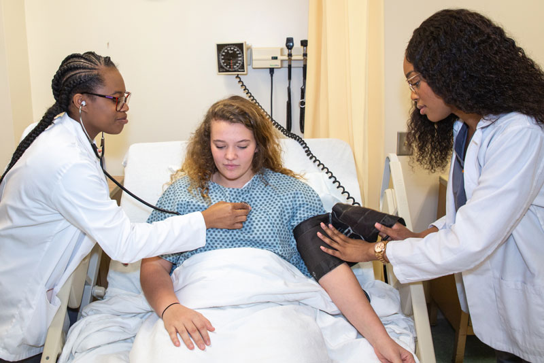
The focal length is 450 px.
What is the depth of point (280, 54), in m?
2.27
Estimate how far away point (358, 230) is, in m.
1.52
